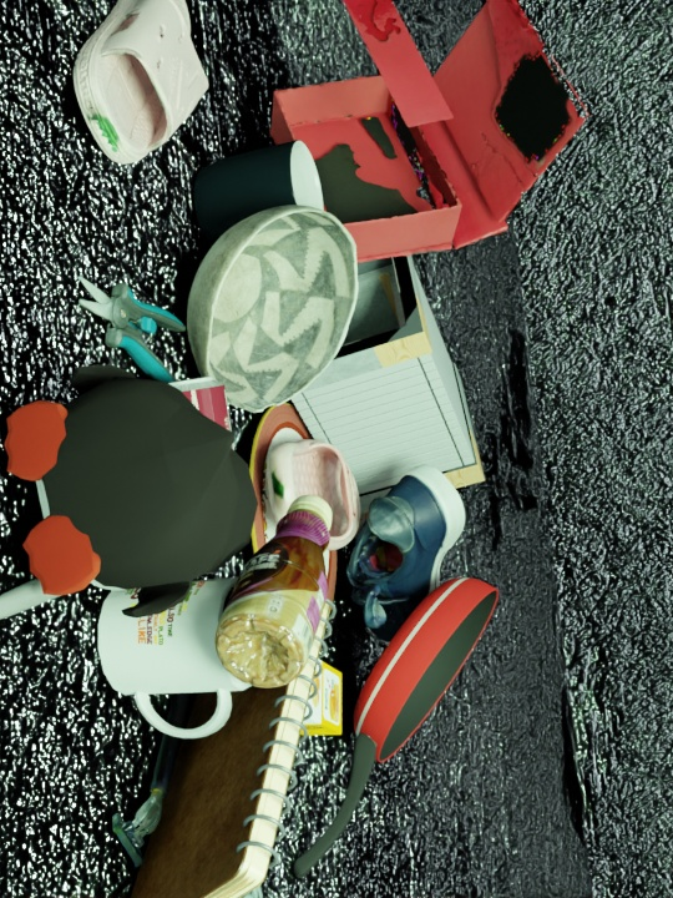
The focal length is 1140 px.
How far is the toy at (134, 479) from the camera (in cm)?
73.9
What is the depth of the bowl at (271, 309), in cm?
96.8
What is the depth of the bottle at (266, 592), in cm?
76.2
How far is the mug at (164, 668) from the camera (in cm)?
77.7
